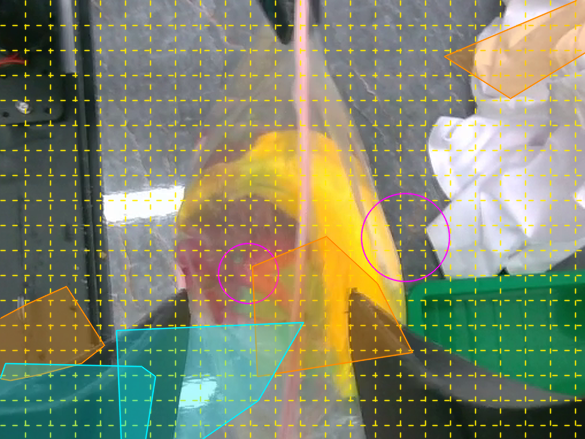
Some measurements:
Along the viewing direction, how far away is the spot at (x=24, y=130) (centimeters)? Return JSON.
{"result_cm": 43.5}
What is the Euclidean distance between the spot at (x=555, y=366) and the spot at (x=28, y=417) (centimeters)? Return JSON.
{"result_cm": 49.6}
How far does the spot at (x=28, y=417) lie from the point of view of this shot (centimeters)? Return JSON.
{"result_cm": 4.9}
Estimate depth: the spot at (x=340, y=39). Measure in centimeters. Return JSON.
{"result_cm": 48.1}
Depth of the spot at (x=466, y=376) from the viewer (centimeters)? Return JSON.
{"result_cm": 8.0}
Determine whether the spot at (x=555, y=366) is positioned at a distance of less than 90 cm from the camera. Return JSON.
{"result": true}
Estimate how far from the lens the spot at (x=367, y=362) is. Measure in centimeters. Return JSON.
{"result_cm": 12.0}
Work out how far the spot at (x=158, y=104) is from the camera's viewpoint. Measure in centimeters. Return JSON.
{"result_cm": 45.3}
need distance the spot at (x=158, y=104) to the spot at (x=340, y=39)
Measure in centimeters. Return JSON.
{"result_cm": 20.1}
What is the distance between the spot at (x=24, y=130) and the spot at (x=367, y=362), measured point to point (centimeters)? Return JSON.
{"result_cm": 44.3}
